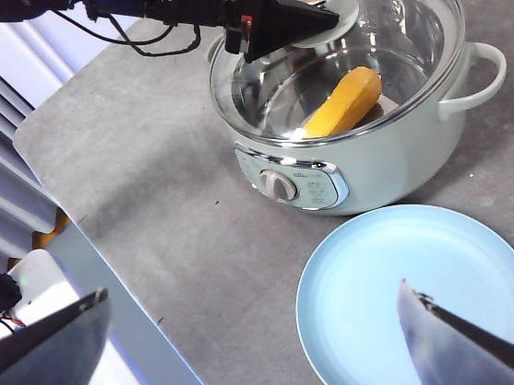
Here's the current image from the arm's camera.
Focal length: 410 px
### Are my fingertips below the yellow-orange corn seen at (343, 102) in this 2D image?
yes

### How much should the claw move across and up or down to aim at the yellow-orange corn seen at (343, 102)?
right 3.4 inches, up 1.2 inches

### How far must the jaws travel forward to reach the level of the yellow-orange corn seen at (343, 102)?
12.5 inches

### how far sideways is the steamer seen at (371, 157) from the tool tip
right 3.8 inches

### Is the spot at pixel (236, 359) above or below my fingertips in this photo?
below

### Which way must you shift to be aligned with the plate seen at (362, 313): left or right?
right

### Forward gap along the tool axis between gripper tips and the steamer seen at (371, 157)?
9.2 inches

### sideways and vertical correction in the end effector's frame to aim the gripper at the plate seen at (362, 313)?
right 3.9 inches, down 6.0 inches

